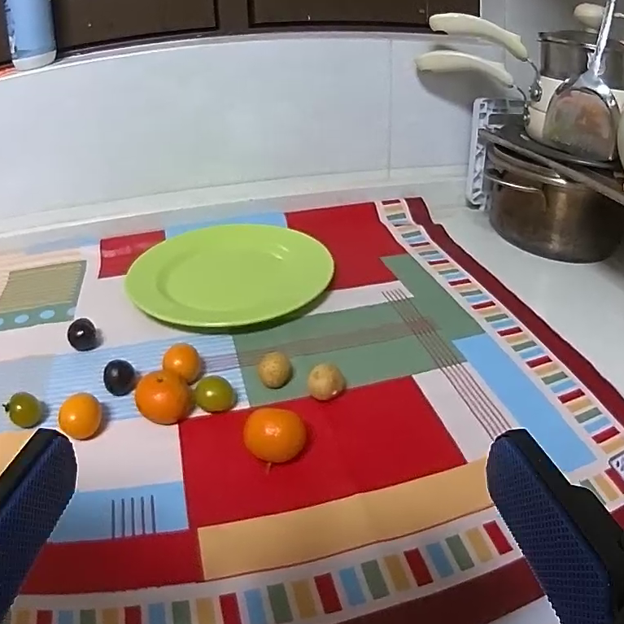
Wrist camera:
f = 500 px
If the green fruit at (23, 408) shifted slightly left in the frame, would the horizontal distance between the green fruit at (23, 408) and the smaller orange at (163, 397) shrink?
No
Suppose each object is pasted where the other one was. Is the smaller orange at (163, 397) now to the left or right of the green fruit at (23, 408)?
Left
